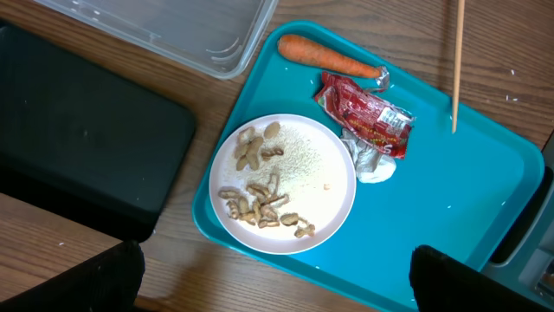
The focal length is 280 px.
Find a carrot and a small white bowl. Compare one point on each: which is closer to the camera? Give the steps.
Carrot: at (300, 50), depth ~ 31.9 cm
Small white bowl: at (266, 239), depth ~ 38.3 cm
Depths: 31.9 < 38.3
Answer: carrot
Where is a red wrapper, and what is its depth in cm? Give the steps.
Pixel: (366, 113)
Edge pixels: (322, 89), (407, 140)
Apparent size = sqrt((407 - 322)**2 + (140 - 89)**2) = 99 px
Actual size ~ 12.2 cm
Depth = focal length * actual size / apparent size = 280 * 12.2 / 99 = 34.5 cm
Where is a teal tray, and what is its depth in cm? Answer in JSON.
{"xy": [451, 200], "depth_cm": 39.4}
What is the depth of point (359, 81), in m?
0.351
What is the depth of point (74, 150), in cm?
35.6
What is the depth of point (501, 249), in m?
0.393
